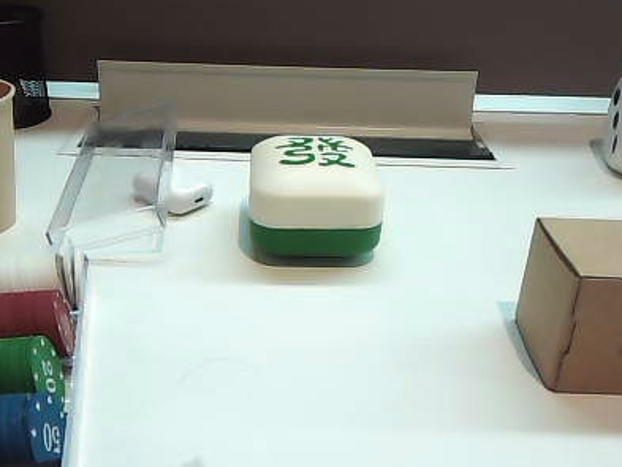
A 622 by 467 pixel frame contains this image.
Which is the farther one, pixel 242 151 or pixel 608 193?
pixel 242 151

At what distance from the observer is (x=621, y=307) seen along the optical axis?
35.2cm

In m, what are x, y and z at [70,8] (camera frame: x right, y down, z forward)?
(-0.239, -0.223, 0.700)

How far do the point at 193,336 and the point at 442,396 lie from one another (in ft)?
0.445

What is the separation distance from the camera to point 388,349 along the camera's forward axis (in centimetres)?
39.5

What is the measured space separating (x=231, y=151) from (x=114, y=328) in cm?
28.4

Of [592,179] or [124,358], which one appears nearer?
[124,358]

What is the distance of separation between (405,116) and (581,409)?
0.412 metres

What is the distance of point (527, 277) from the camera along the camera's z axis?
0.409 metres

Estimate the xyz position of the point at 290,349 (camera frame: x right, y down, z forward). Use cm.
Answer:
(-1.1, 6.3, 39.0)

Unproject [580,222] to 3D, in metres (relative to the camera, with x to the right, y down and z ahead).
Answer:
(0.144, -0.006, 0.396)

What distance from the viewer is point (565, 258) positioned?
36.0 cm

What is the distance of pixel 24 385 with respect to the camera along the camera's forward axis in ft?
0.994

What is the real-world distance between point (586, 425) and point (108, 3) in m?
0.575

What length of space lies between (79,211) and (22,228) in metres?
0.041

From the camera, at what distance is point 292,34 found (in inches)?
28.42

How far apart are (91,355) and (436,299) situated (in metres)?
0.205

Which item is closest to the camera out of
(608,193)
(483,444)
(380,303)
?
(483,444)

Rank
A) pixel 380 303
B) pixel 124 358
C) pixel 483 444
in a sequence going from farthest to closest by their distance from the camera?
pixel 380 303, pixel 124 358, pixel 483 444

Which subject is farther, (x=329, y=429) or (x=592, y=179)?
(x=592, y=179)

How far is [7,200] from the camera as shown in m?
0.480

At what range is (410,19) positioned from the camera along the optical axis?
0.721 meters

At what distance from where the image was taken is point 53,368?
1.070ft
